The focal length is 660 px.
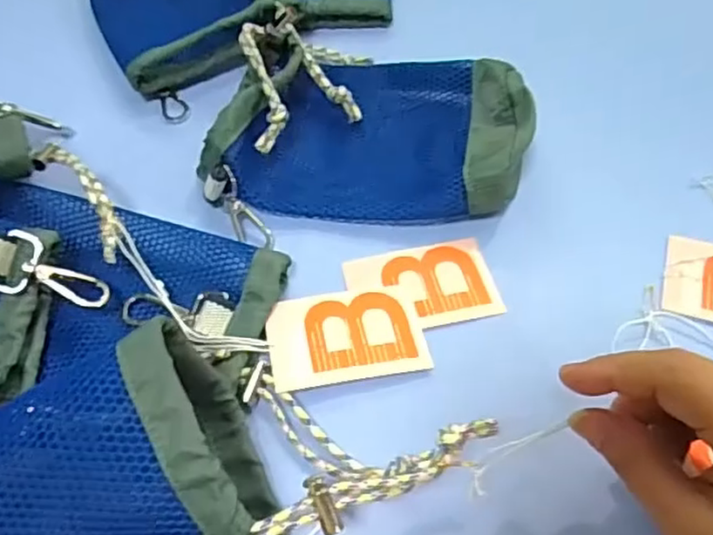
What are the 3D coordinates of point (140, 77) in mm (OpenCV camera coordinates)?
(-152, -134, 464)

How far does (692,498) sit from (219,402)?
0.196 meters

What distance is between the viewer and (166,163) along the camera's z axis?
1.443 ft

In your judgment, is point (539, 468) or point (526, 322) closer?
point (539, 468)

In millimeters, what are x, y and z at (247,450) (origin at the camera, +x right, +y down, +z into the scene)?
(-50, 84, 303)

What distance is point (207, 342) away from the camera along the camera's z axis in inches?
13.19

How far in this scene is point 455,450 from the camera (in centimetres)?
26.6

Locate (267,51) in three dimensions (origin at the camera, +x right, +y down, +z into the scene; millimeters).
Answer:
(-62, -151, 462)

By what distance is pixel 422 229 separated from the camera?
0.398 meters

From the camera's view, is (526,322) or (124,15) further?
(124,15)

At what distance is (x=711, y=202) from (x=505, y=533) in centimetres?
24.2

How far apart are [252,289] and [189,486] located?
0.127m

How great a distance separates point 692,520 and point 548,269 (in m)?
0.170

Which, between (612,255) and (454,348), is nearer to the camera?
(454,348)

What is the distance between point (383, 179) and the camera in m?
0.422

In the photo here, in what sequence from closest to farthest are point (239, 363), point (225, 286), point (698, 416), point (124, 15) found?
point (698, 416)
point (239, 363)
point (225, 286)
point (124, 15)

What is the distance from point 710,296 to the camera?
1.181ft

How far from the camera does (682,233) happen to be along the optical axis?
0.385 metres

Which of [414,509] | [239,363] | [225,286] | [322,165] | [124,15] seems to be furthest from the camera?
[124,15]

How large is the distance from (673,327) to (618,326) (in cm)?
3.0

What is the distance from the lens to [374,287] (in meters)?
0.369

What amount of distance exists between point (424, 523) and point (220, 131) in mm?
250

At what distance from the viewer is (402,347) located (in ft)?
1.122
